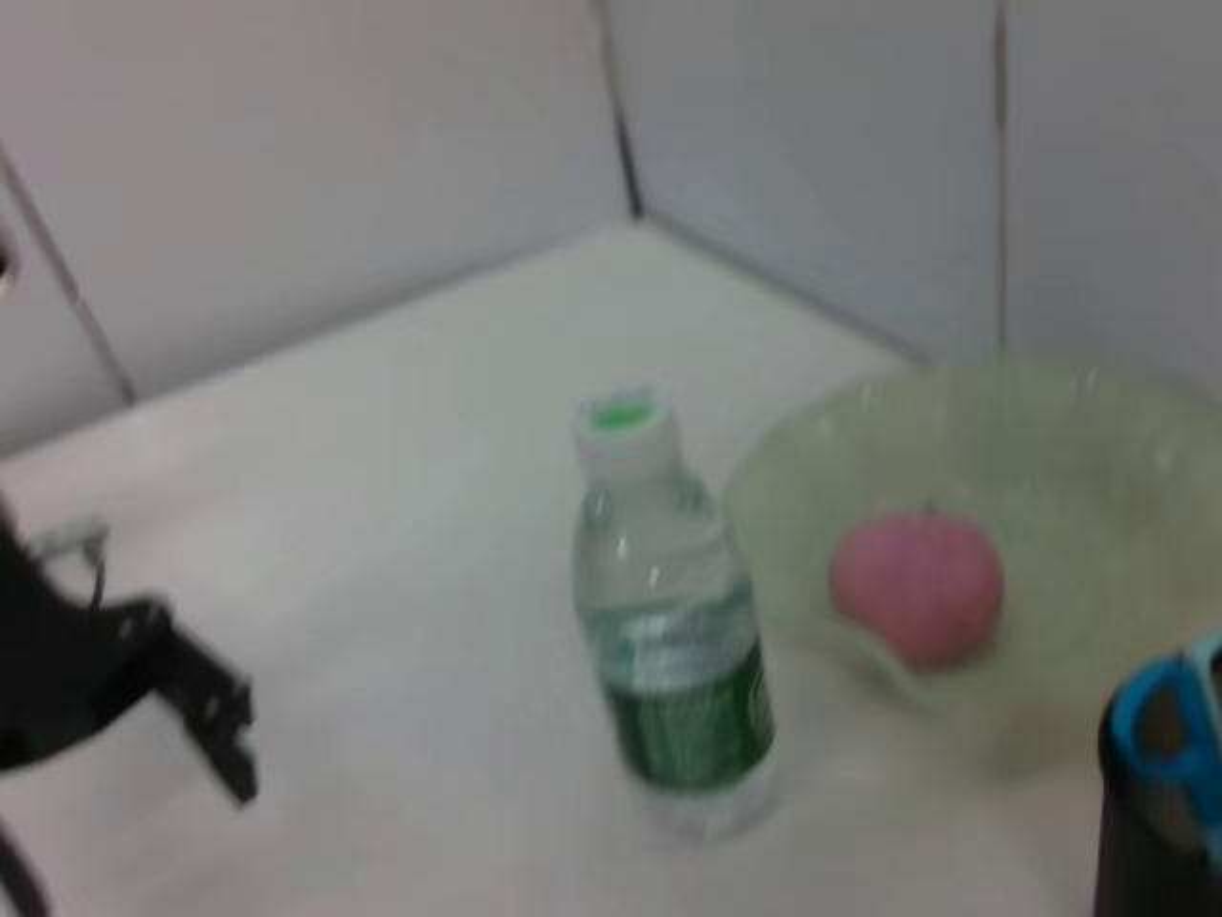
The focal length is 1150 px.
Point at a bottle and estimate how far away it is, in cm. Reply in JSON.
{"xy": [673, 652], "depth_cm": 37.2}
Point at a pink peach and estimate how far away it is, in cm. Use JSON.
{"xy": [917, 583], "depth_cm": 44.5}
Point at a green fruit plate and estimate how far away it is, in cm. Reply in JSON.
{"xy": [1108, 461], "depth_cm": 51.5}
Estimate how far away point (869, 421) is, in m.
0.560
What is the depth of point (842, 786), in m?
0.437
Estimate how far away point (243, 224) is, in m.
0.809
